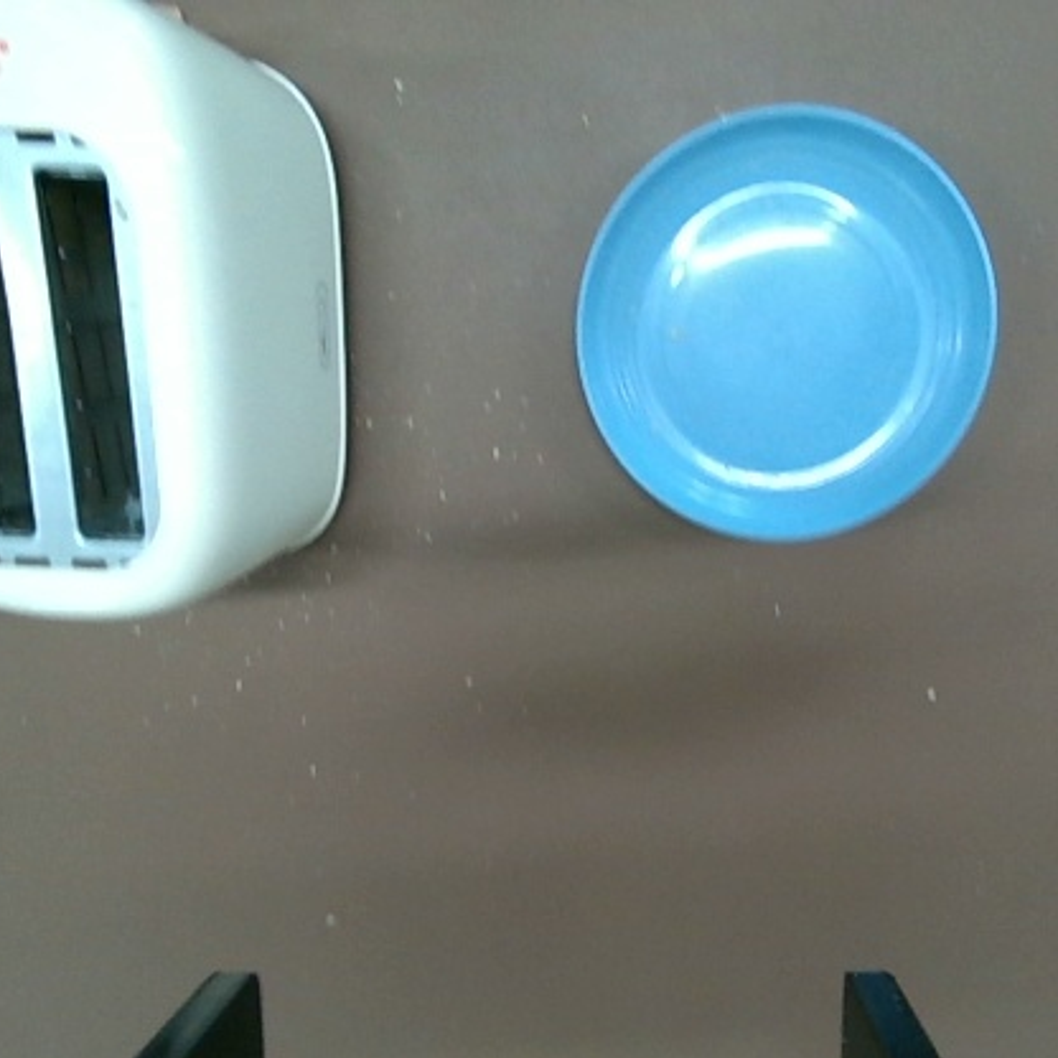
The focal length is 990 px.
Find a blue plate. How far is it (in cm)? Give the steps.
Location: (789, 303)
Opposite edges: (634, 476), (940, 171)
Size in the image = sqrt((940 - 634)^2 + (476 - 171)^2) = 432 px
Real size ≈ 19.6 cm
Distance from the camera = focal length * real size / size in the image = 990 * 19.6 / 432 = 44.9 cm
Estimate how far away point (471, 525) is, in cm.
52.4
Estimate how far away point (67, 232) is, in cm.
34.8
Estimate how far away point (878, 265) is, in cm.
47.1
